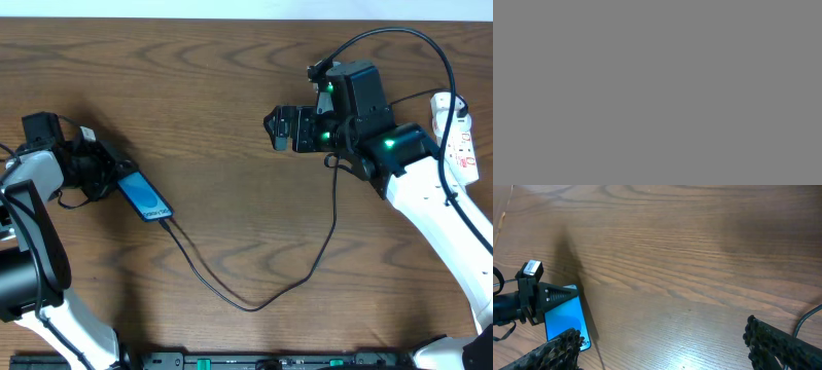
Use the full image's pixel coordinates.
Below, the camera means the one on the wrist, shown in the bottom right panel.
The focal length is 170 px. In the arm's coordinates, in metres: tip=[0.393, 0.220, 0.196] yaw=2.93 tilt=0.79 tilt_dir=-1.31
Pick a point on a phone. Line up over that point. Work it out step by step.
Phone: pixel (567, 319)
Going straight down, the gripper lands at: (708, 326)
Error right in the picture ≈ -0.268 m
Error up in the picture ≈ 0.010 m
Picture right, in the arm's axes = (cos(yaw), sin(yaw)) = (cos(2.93), sin(2.93)) = (-0.978, 0.210)
Picture up, in the arm's axes = (-sin(yaw), cos(yaw)) = (-0.210, -0.978)
Move = error right · picture right + error up · picture up = -0.268 · (-0.978, 0.210) + 0.010 · (-0.210, -0.978) = (0.260, -0.066) m
Target = tip + move = (0.393, 0.220) + (0.260, -0.066) = (0.653, 0.154) m
Distance to move = √(0.260² + (-0.066)²) = 0.268 m
Lined up before the move (within 0.02 m)? 0.268 ≥ 0.02, so no
